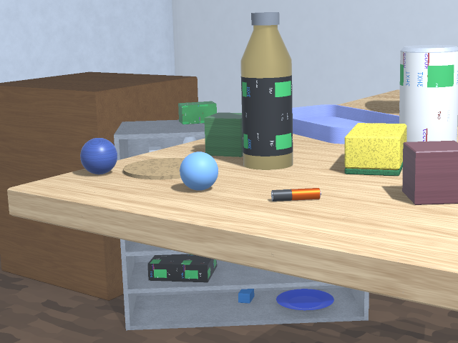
1. Is the ball seen at (99, 156) nearer to the point the photo was taken from than the battery seen at (295, 194)? Yes or no?
no
2. Is it pixel (254, 11) or the sponge seen at (375, 149) that's farther from the camera? Tell me briefly.
Probably pixel (254, 11).
3. Camera-to-pixel (289, 130) range (cm)? Tell me briefly.
Somewhere near 85.7 centimeters.
4. Estimate how far from the lens pixel (421, 100) is. Give it in cm. Tell me briefly.
About 88.7 centimeters.
5. In terms of depth, which comes first from the camera: pixel (217, 49) or the bottle seen at (266, 96)? Tell me briefly.
Closer: the bottle seen at (266, 96)
6. Has pixel (207, 303) got more than 500 centimeters of space between it and the camera? Yes or no?
no
